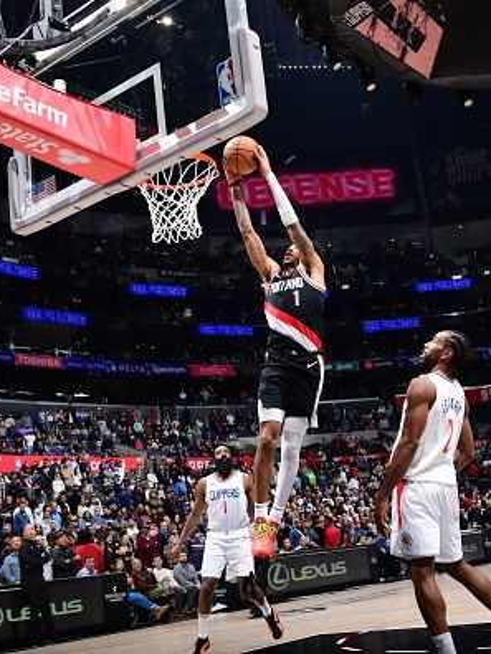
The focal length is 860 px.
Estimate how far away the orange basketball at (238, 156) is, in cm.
532.2
